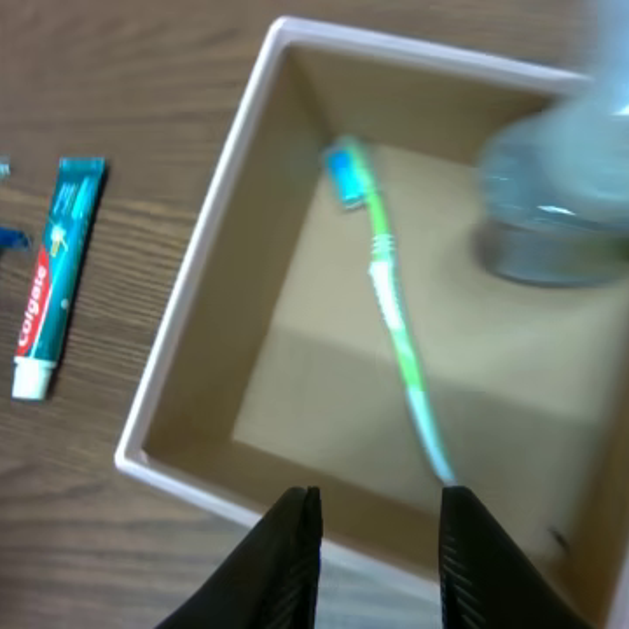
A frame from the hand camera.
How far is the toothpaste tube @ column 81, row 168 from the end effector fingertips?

327 millimetres

